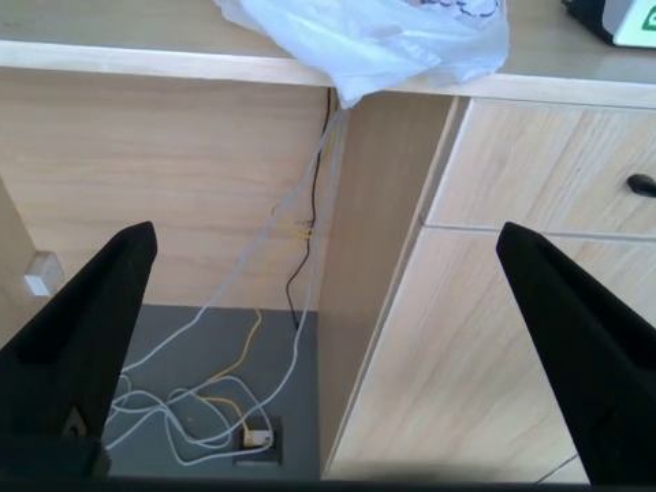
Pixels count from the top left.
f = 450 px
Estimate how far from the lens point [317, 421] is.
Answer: 43.3 inches.
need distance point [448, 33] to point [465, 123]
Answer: 3.0 inches.
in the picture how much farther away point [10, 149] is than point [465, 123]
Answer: 21.2 inches.
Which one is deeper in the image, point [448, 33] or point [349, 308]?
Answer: Point [349, 308].
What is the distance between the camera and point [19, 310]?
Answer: 40.6 inches.
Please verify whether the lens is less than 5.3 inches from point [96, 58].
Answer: No.
